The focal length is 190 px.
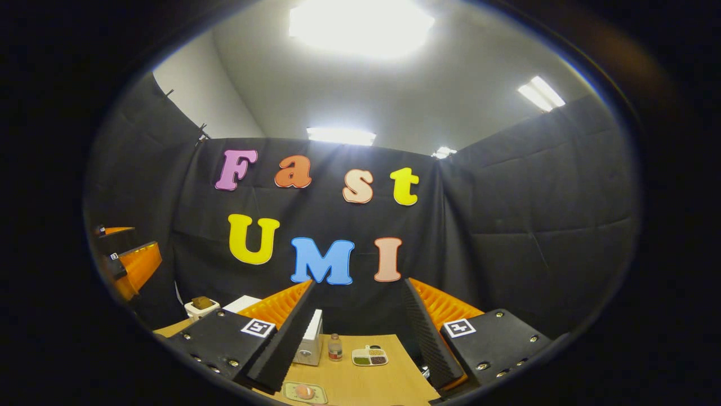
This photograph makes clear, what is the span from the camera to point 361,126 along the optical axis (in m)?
2.684

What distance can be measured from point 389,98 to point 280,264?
7.970 feet

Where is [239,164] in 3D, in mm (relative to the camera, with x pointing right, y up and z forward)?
(-768, 305, 916)

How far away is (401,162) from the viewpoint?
46.54 inches

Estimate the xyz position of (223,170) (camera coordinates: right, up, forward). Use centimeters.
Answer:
(-88.6, 27.3, 88.0)

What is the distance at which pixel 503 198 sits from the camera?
632 mm

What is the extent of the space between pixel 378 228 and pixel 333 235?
0.812 feet

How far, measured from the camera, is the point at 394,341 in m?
0.682

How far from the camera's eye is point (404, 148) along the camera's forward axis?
3.355 m

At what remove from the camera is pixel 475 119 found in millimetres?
2049

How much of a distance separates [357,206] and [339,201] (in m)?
0.111

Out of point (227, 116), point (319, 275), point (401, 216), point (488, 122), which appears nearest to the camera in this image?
point (319, 275)

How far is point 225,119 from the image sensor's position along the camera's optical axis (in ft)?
5.219

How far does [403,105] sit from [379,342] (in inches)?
111.93

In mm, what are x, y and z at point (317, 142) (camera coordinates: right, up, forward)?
(-296, 496, 1120)

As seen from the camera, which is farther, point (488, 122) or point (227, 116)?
point (488, 122)

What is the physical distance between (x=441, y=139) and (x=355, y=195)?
273.0 centimetres

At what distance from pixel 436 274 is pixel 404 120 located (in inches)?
99.58

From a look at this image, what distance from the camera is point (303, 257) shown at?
88.2 cm

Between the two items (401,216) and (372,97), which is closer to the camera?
(401,216)

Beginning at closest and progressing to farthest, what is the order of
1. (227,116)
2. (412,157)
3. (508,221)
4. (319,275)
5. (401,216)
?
1. (508,221)
2. (319,275)
3. (401,216)
4. (412,157)
5. (227,116)

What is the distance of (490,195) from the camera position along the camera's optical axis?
709 mm

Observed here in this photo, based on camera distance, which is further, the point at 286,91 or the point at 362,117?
the point at 362,117
